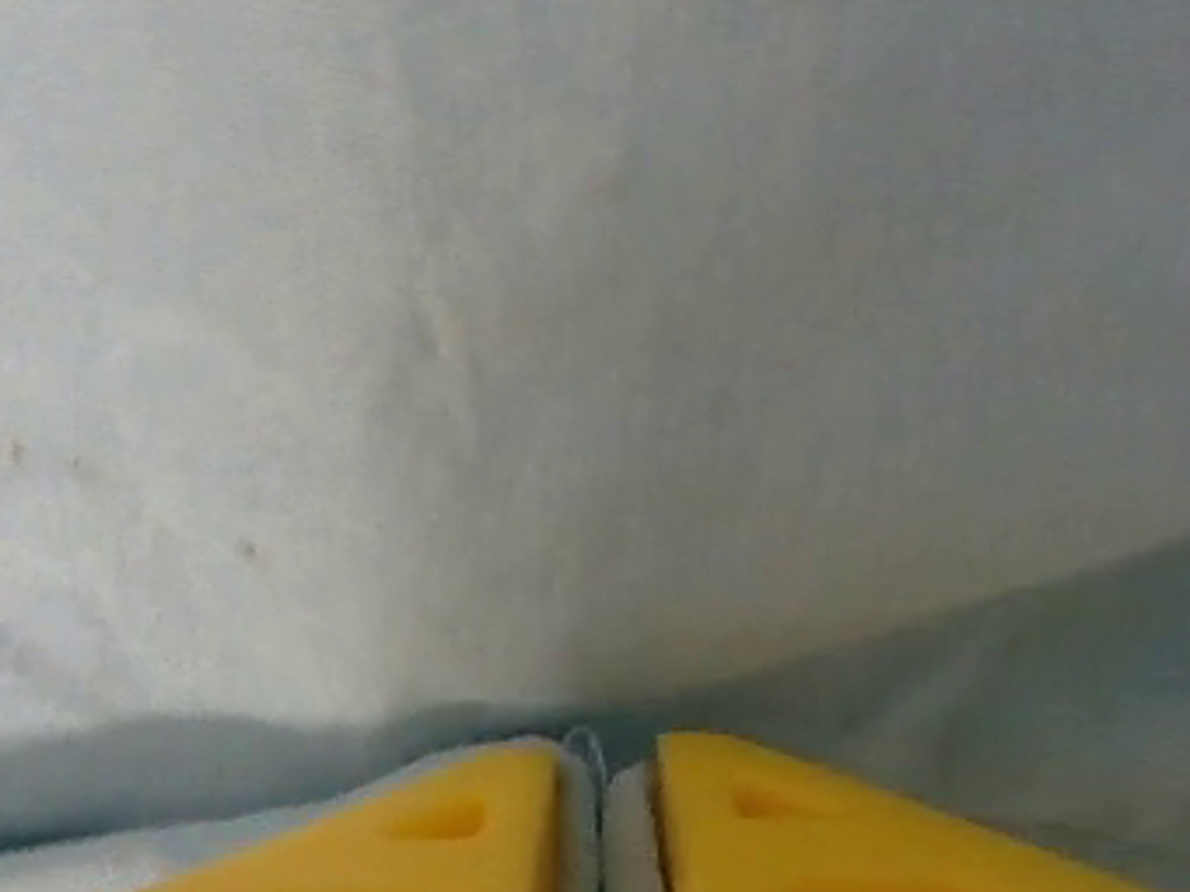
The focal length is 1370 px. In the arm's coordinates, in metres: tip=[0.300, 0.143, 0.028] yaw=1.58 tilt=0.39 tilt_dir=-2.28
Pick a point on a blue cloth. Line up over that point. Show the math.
Blue cloth: pixel (624, 323)
Spot straight below the gripper: (638, 748)
Offset right in the picture ≈ 0.000 m
Offset up in the picture ≈ 0.033 m
Picture right, in the arm's axes = (cos(yaw), sin(yaw)) = (cos(1.58), sin(1.58)) = (-0.009, 1.000)
Picture up, in the arm's axes = (-sin(yaw), cos(yaw)) = (-1.000, -0.009)
Move = offset right * picture right + offset up * picture up = 0.000 * (-0.009, 1.000) + 0.033 * (-1.000, -0.009) = (-0.033, 0.000) m
Target = tip + move = (0.300, 0.143) + (-0.033, 0.000) = (0.267, 0.143) m
Length of the move = sqrt((-0.033)^2 + 0.000^2) = 0.033 m
Lined up before moving (within 0.02 m)? 0.033 >= 0.02, so no
